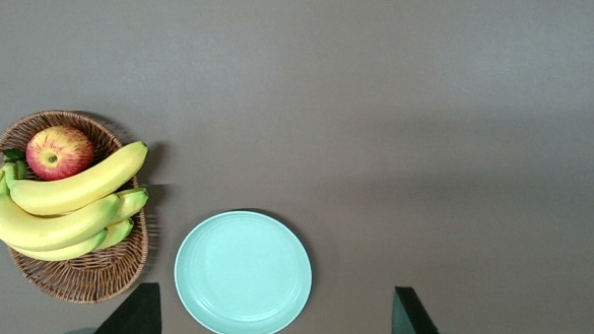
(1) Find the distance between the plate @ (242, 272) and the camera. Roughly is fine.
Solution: Around 59 cm.
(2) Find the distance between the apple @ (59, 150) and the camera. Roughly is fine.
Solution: Around 49 cm.
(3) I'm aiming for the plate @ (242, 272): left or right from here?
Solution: I'm going with left.
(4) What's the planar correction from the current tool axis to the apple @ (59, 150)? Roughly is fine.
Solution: The in-plane displacement from the gripper axis to the apple @ (59, 150) amounts to 30 cm left and 4 cm up.
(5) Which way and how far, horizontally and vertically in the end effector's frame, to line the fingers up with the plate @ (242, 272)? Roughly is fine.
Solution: In the gripper frame, pointing the fingers straight at the plate @ (242, 272) calls for a shift of 8 cm left and 14 cm down.
